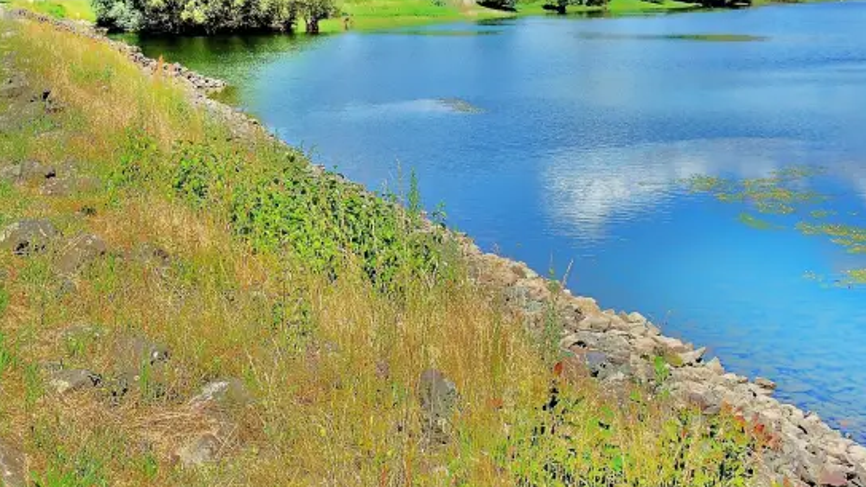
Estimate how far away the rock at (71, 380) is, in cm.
790.2
